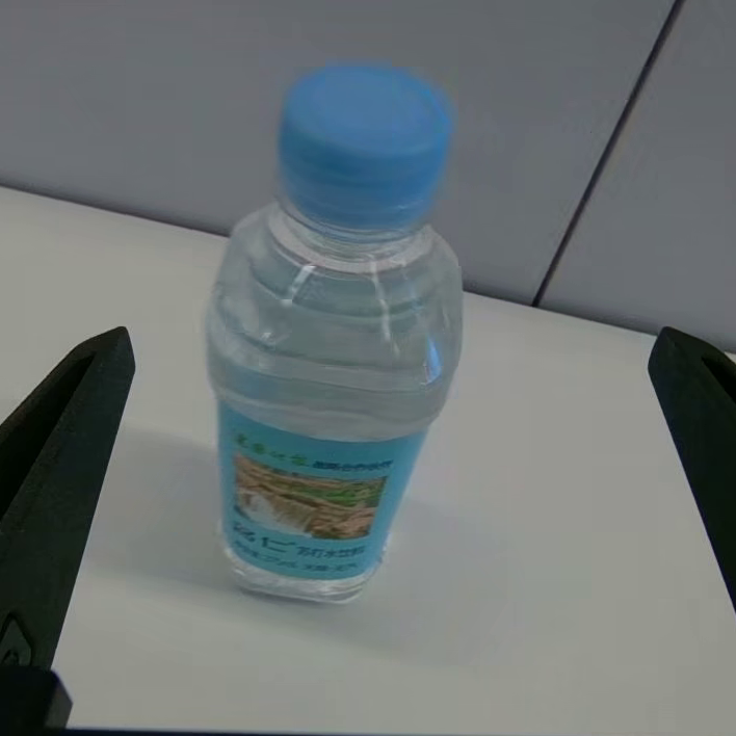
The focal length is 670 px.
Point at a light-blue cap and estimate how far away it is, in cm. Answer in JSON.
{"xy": [364, 128], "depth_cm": 12.1}
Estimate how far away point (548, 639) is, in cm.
24.0
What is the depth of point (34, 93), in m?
0.326
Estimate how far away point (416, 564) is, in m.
0.254
